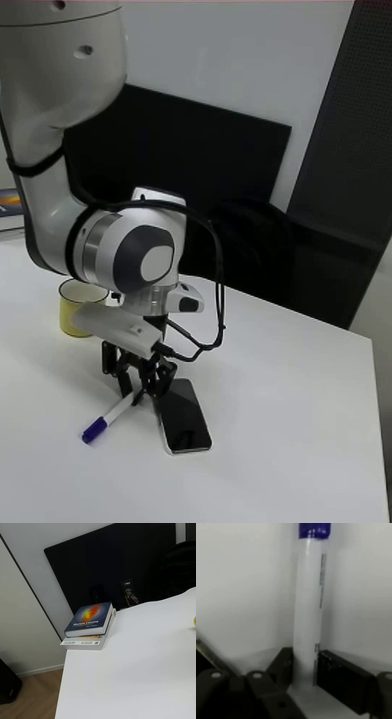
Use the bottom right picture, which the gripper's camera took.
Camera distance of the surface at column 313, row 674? 156 millimetres, roughly.
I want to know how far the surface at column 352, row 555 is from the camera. Roughly 157 millimetres from the viewpoint.
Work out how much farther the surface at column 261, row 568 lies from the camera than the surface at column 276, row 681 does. Something like 27 millimetres.
